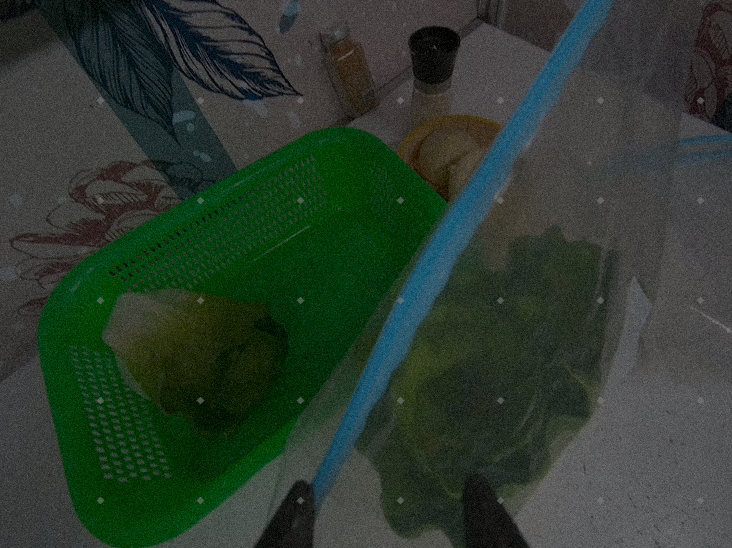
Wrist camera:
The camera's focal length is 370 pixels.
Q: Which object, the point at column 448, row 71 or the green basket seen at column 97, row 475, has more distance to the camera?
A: The point at column 448, row 71 is more distant.
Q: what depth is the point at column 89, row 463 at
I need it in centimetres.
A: It's roughly 29.0 cm from the lens.
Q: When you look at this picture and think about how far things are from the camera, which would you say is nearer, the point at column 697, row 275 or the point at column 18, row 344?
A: That would be the point at column 697, row 275.
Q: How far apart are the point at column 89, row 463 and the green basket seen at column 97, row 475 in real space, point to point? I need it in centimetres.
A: The distance is about 1.1 cm.
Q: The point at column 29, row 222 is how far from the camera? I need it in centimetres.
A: 42.4 cm from the camera.
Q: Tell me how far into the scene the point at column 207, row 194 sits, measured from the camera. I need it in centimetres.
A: It's roughly 40.6 cm from the lens.
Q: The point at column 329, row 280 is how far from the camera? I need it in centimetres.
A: Looks like 45.0 cm.
